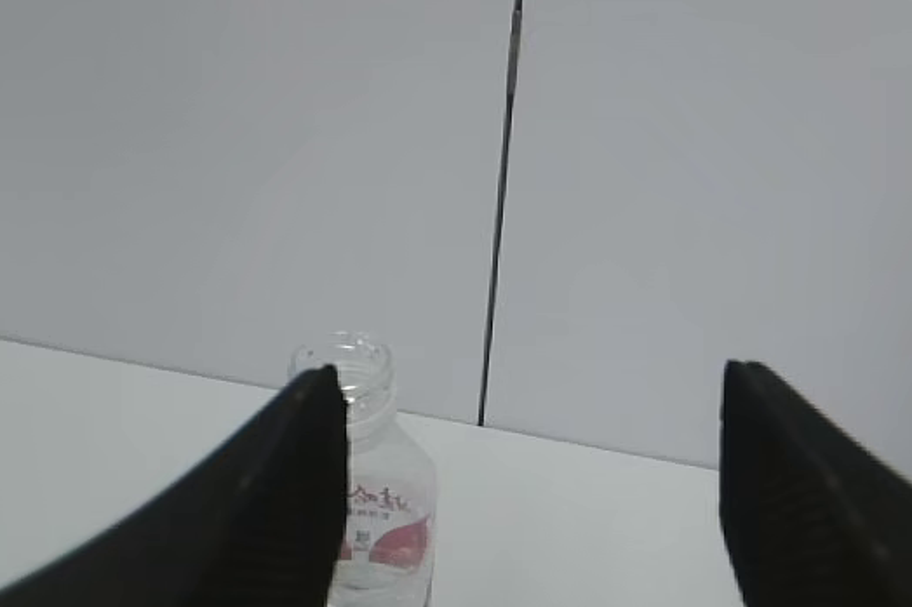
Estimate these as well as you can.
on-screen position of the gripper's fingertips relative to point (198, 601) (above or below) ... above
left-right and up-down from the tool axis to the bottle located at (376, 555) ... left 0.046 m, down 0.121 m
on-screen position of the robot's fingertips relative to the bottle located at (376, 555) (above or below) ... above
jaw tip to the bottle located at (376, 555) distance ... 0.163 m
